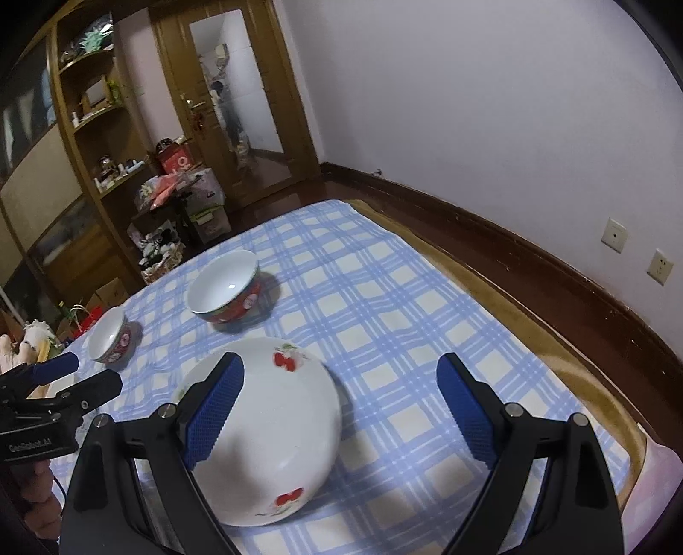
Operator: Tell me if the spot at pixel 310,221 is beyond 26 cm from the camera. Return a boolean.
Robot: True
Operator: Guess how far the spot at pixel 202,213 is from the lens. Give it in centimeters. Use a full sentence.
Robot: Seen from the camera, the spot at pixel 202,213 lies at a depth of 142.9 cm.
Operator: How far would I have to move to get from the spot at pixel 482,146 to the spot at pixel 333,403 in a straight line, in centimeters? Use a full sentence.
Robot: The distance of the spot at pixel 482,146 from the spot at pixel 333,403 is about 101.6 cm.
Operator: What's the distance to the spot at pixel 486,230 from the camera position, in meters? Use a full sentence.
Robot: The spot at pixel 486,230 has a depth from the camera of 0.983 m.
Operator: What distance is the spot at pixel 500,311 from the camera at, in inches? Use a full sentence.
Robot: The distance between the lens and the spot at pixel 500,311 is 10.2 in.
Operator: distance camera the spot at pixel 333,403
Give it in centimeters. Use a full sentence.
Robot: The distance from the camera to the spot at pixel 333,403 is 18.6 cm.
